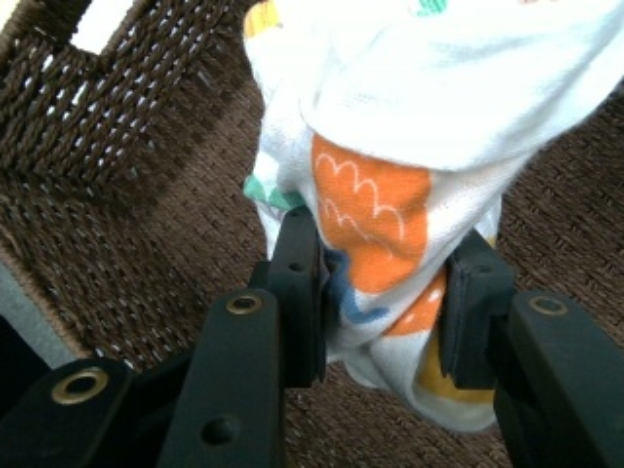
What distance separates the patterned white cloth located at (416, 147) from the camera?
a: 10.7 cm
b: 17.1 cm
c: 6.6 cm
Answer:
c
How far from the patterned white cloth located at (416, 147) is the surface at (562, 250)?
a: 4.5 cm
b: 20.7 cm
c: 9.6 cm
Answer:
b
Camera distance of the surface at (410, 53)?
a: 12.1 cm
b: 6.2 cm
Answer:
b
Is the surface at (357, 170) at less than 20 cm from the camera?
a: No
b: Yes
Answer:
b
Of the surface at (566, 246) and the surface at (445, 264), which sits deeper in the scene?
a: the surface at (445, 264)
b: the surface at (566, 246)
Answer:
b
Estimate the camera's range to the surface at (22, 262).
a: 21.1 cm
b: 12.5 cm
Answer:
a
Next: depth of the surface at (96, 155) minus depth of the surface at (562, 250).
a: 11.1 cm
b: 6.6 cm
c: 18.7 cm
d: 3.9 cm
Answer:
b
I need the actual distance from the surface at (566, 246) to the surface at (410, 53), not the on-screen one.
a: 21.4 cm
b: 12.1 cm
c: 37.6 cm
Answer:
a
